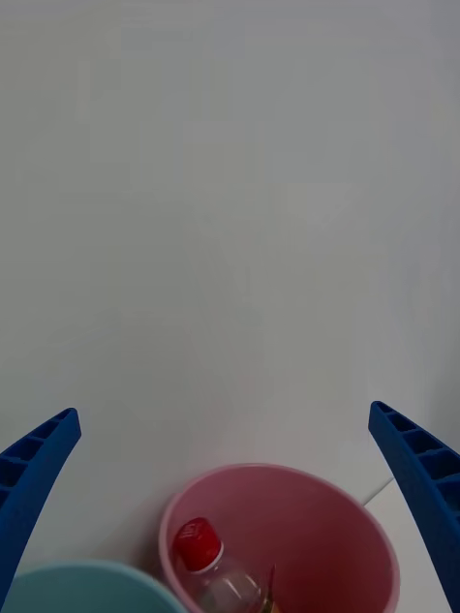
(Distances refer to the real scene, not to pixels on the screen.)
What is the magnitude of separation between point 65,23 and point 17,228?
0.109 metres

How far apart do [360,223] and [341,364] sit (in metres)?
0.163

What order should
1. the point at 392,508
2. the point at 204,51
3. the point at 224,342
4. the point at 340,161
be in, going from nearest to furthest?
1. the point at 204,51
2. the point at 224,342
3. the point at 340,161
4. the point at 392,508

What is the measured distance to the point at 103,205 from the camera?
22.6 cm

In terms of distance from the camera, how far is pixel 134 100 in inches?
8.94

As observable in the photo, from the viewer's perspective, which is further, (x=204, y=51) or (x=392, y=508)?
(x=392, y=508)

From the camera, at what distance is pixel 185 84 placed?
0.248 m

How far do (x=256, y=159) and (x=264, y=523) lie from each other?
0.316 metres

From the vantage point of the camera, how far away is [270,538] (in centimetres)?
34.2

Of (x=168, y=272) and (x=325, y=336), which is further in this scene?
(x=325, y=336)

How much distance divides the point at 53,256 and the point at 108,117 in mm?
86

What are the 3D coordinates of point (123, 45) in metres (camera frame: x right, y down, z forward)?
(-0.061, -0.150, 0.218)

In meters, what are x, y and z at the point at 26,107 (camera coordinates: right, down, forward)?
(-0.103, -0.101, 0.191)

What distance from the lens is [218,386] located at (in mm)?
317

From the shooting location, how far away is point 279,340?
0.360 meters

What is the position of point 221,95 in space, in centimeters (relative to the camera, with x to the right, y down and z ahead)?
(-0.6, -14.9, 26.8)

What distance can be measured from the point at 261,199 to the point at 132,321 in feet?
0.481

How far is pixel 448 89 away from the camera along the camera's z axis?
50.3 cm

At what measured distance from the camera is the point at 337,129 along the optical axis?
1.194 ft

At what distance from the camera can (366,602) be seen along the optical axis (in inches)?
10.11

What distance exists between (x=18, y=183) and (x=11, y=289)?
5.5 cm

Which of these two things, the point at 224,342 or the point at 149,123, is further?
the point at 224,342

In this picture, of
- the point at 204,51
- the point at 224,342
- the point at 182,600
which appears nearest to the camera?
the point at 182,600
